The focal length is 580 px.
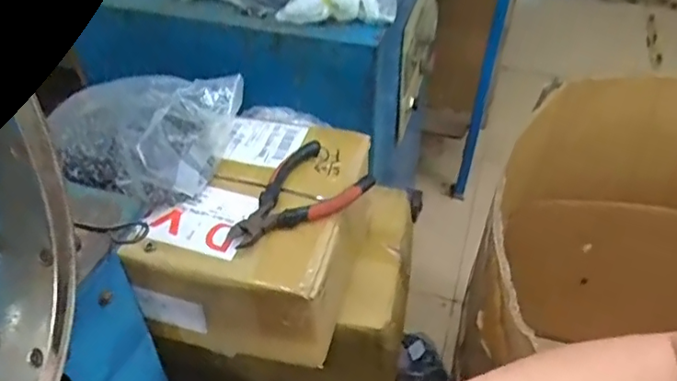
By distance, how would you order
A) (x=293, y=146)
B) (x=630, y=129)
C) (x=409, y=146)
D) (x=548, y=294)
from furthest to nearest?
(x=409, y=146)
(x=548, y=294)
(x=630, y=129)
(x=293, y=146)

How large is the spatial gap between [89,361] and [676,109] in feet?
2.85

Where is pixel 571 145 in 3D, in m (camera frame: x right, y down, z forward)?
(0.389, -0.074, 0.976)

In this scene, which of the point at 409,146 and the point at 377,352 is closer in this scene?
the point at 377,352

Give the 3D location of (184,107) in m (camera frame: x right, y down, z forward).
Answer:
(-0.155, -0.084, 0.588)

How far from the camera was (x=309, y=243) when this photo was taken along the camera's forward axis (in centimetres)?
53.5

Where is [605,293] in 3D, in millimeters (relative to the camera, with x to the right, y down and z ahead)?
(515, 198, 1127)

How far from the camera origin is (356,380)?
2.254 feet

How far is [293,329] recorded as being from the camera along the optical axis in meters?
0.54

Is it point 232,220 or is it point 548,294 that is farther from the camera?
point 548,294

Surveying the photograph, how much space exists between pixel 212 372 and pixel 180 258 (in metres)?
0.28

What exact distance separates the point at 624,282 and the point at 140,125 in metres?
0.93

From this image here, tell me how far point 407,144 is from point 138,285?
1036 mm

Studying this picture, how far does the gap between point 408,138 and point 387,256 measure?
819mm

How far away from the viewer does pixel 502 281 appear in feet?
1.86

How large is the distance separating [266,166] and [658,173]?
0.78 m

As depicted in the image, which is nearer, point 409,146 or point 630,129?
point 630,129

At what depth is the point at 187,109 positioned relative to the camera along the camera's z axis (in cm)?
58.5

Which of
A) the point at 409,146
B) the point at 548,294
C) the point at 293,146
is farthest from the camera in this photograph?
the point at 409,146

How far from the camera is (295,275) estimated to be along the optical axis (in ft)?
1.69

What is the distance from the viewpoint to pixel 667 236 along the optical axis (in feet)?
3.30

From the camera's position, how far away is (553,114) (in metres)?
0.90

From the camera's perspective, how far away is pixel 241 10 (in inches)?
28.20
